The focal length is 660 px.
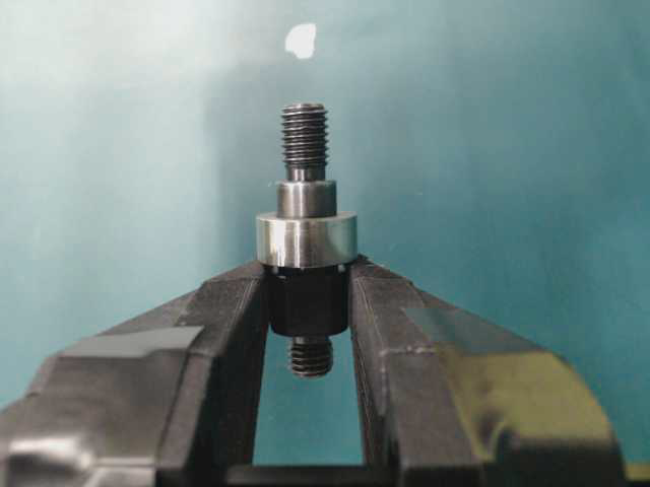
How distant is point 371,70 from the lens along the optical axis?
0.224 meters

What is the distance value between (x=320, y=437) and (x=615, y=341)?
9.9 centimetres

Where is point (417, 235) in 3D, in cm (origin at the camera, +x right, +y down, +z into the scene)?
(3.2, -0.6, 21.9)

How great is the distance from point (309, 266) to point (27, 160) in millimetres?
142

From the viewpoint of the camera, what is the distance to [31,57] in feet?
0.782

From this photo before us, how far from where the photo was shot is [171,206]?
228 millimetres

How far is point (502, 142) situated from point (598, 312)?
6.4cm

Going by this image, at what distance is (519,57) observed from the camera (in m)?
0.223

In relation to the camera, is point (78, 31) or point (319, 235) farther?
point (78, 31)

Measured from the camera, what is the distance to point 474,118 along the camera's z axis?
0.728ft

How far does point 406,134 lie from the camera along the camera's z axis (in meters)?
0.222

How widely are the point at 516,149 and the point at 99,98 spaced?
0.479 ft

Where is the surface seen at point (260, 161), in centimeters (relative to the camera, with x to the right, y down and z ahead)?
(-2.1, -3.1, 22.6)

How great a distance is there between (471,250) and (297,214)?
0.092 meters

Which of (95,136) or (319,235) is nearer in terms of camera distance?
(319,235)

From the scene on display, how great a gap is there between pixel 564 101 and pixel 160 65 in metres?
0.139

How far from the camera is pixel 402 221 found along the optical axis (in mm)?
219

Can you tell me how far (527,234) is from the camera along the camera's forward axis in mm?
218

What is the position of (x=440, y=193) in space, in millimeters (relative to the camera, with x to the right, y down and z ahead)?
(40, -20, 220)

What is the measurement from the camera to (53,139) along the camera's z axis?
0.234 m

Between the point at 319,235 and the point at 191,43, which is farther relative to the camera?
the point at 191,43
